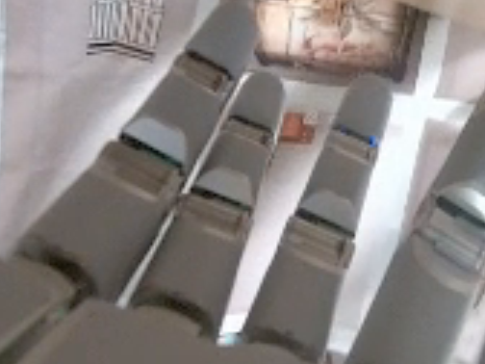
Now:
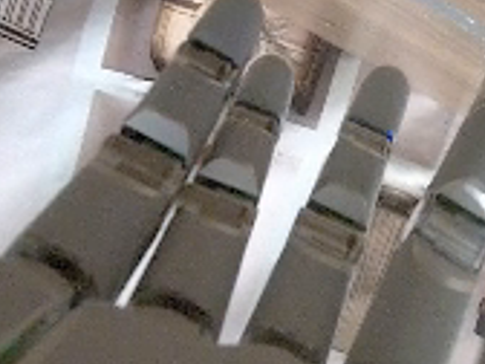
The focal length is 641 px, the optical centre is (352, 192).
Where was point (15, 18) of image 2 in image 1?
[133, 36]
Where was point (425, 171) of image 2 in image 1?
out of view
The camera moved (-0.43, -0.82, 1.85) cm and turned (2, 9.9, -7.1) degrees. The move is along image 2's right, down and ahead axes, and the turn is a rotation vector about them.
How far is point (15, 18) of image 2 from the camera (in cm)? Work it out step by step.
In image 1: (133, 36)
Lens distortion: small, but non-square pixels can throw off triangulation
Depth by eye ≈ 48.6 cm
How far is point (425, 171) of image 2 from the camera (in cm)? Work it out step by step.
In image 1: out of view, so can't triangulate
Depth by eye ≈ 54.0 cm
